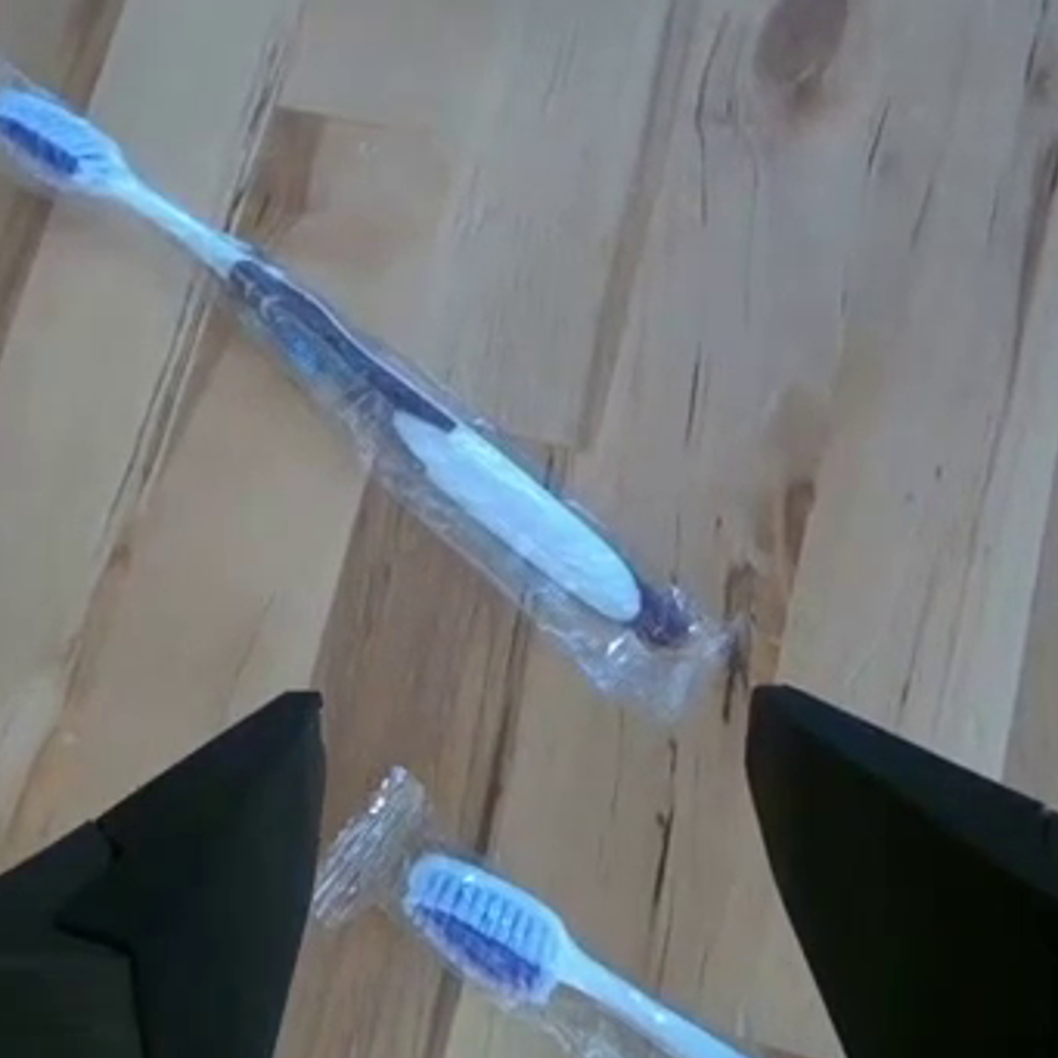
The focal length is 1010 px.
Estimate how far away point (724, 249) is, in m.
0.209
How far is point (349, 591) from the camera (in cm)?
20.3
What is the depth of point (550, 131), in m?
0.218
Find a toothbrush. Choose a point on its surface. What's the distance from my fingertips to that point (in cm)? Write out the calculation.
Where the fingertips would meet: at (558, 724), depth ≈ 10.9 cm
Toothbrush: at (482, 488), depth ≈ 19.8 cm
Ahead = object depth - fingertip depth = 19.8 - 10.9 = 8.9 cm
Right of the fingertips ≈ -0.6 cm
Down from the fingertips ≈ -3.1 cm
Straight-line distance = √(ahead² + right² + down²) = √(8.9² + (-0.6)² + (-3.1)²) = 9.4 cm
